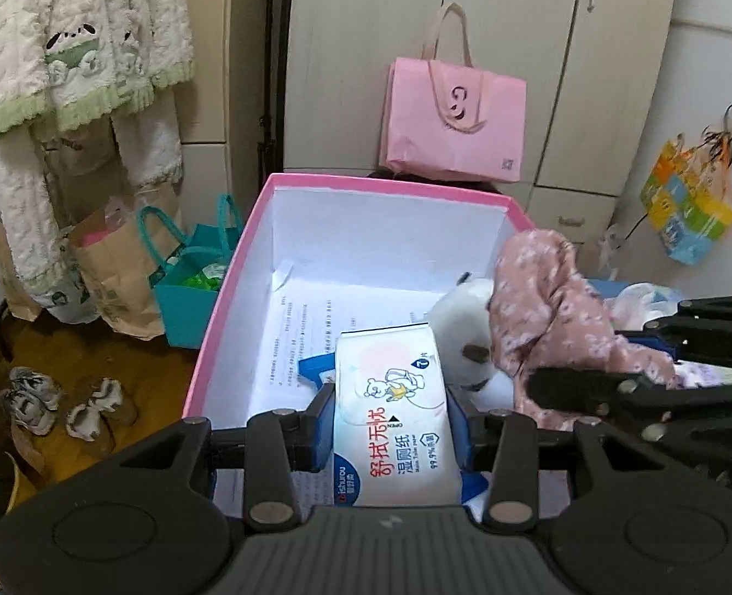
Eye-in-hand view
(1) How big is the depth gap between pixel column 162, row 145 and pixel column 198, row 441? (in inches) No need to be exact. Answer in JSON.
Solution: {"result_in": 33}
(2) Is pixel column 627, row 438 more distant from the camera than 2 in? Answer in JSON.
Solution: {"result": true}
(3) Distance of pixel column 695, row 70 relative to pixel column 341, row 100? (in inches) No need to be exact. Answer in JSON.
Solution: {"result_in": 39}
